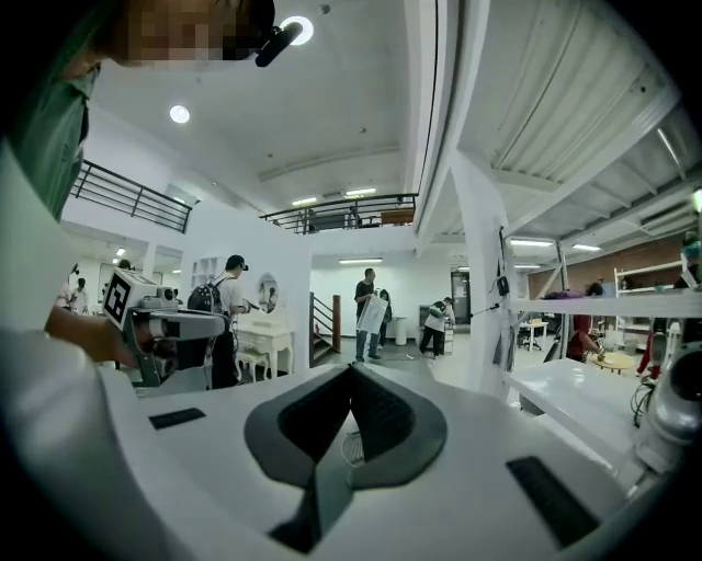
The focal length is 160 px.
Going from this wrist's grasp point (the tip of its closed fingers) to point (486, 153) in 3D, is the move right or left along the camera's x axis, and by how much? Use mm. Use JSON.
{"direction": "right", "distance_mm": 1059}

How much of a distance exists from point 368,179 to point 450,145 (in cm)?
567.6

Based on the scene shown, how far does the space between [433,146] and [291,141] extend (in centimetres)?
484.0

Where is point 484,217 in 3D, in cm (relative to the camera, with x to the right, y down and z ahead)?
(86.1, -42.6, 88.2)

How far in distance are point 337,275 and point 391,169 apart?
4401 millimetres

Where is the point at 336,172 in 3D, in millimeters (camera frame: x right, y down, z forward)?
(-636, -4128, 5557)

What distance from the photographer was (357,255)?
188.76 inches

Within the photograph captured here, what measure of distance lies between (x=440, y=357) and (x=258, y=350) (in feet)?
12.232

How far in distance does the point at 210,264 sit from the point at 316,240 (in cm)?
235.6

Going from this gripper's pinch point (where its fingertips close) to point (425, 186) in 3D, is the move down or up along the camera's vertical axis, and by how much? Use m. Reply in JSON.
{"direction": "up", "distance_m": 1.316}

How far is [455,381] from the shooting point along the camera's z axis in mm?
2257

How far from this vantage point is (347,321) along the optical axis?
4662 millimetres

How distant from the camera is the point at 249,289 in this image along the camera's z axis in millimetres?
2340

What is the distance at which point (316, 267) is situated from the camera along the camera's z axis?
504.4 cm

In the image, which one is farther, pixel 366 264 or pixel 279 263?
pixel 366 264

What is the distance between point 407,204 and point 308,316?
11.452 ft

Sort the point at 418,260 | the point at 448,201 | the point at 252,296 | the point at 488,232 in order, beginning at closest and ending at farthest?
the point at 488,232
the point at 448,201
the point at 252,296
the point at 418,260

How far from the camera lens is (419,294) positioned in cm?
437.9

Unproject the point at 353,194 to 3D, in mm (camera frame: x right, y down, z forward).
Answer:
(26, -3651, 6419)

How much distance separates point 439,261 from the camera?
4.390m

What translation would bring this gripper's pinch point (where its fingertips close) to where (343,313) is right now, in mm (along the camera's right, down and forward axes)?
(-259, 865, 4600)

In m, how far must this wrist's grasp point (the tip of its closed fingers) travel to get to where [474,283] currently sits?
1.209

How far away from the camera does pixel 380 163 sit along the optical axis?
510.8cm

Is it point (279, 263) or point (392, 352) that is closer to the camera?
point (279, 263)

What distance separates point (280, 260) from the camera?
7.645 ft

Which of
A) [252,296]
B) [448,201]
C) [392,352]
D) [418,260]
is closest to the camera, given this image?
[448,201]

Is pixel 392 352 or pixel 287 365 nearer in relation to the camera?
pixel 287 365
